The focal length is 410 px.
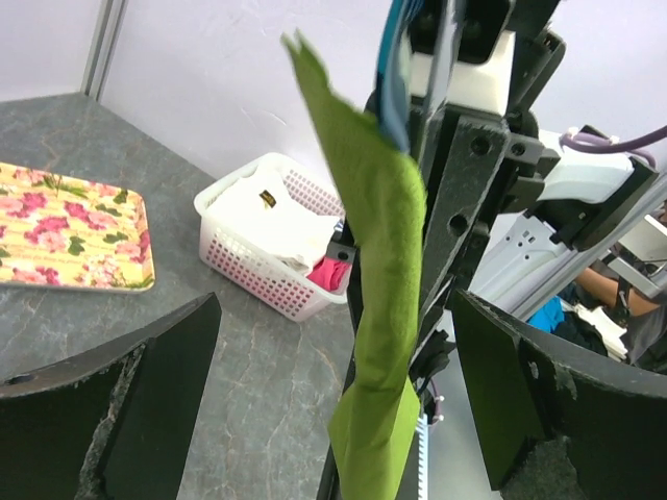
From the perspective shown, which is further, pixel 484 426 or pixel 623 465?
pixel 484 426

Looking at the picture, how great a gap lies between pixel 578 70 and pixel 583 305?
971 mm

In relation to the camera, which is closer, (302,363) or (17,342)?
(17,342)

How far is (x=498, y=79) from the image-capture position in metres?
0.173

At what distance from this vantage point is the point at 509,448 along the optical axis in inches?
3.93

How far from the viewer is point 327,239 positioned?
0.735 m

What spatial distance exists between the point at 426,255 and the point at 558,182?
0.260 metres

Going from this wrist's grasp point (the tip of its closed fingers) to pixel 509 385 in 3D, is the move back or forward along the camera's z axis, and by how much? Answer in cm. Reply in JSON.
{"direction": "back", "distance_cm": 5.0}

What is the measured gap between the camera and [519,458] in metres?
0.094

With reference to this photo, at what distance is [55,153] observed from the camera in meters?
0.636

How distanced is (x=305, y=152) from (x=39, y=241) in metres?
0.492

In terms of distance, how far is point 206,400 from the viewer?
0.470m

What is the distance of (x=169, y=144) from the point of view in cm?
87.2

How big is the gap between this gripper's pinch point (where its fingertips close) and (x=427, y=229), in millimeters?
52

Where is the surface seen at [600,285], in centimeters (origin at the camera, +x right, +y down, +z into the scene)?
(80.6, 10.6, 124.9)

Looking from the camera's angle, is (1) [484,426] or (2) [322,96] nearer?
(2) [322,96]

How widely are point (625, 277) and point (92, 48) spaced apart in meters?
1.224

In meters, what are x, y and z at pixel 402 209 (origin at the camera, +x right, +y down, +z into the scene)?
(0.013, -0.009, 0.087)

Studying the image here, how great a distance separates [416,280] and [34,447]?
0.256 feet

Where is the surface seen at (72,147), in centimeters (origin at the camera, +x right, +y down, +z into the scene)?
(-44.3, -17.3, 67.0)

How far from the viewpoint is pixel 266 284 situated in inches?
24.23

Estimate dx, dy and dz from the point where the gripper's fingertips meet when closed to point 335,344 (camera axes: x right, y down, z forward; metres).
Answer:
(-0.006, 0.132, 0.515)

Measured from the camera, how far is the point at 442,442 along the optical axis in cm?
62.6

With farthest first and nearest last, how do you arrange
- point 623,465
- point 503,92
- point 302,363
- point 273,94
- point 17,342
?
point 273,94
point 302,363
point 17,342
point 503,92
point 623,465

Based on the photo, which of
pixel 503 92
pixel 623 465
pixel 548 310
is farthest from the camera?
pixel 548 310

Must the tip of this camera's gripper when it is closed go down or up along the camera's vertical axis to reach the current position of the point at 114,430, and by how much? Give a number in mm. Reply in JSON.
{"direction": "down", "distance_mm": 17}

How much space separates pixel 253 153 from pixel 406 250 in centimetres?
81.2
